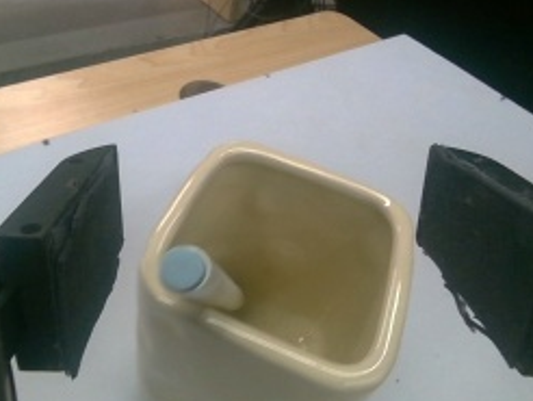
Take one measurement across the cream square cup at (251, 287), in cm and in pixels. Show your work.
Actual span ≈ 8.5 cm
Edges: (139, 287), (408, 287)
Span in pixels = 408 - 139 = 269 px
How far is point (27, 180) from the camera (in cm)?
30.1
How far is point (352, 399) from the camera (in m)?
0.129
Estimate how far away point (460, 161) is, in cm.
9.2
